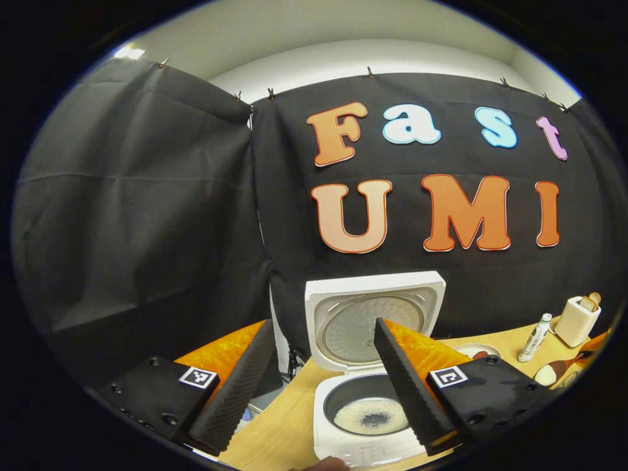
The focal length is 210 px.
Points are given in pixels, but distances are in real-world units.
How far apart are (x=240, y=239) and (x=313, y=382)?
0.694m

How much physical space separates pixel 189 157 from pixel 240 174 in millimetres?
299

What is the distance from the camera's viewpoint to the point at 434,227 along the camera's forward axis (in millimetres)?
659

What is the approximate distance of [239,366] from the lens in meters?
0.081

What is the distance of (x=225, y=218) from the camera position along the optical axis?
793mm

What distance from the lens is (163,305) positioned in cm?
47.6

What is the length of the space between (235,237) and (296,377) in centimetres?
65.5

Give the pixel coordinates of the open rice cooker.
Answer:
[369, 411]

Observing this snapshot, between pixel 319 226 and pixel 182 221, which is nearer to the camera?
pixel 182 221

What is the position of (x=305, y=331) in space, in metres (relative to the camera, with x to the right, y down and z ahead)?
(-0.053, 0.594, 1.034)

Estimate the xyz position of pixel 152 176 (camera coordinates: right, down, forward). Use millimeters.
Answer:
(-501, -206, 478)

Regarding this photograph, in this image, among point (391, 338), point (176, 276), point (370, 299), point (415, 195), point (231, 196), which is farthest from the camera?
point (231, 196)

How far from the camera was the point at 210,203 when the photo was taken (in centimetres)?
71.8

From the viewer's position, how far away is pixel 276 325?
3.579 feet

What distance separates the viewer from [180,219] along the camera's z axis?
0.583 meters

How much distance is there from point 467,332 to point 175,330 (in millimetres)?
1059

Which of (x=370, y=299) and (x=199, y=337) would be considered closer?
(x=370, y=299)

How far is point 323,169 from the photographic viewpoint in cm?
86.8
